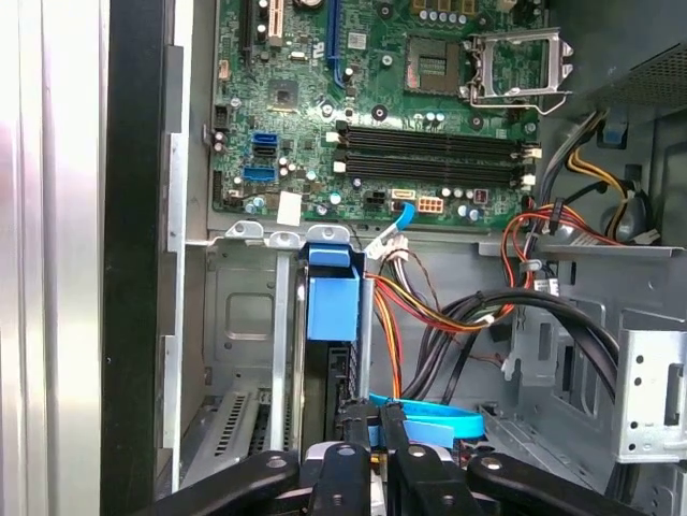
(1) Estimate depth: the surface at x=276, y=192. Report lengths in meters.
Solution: approximately 0.314 meters
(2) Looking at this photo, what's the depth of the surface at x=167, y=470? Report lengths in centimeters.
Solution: approximately 16.8 centimeters
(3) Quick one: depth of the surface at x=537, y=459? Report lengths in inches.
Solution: approximately 10.2 inches
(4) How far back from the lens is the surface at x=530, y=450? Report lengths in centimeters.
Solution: approximately 27.4 centimeters
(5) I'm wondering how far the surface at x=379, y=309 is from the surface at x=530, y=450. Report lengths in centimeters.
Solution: approximately 13.4 centimeters
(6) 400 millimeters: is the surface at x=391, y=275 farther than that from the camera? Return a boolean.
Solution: false
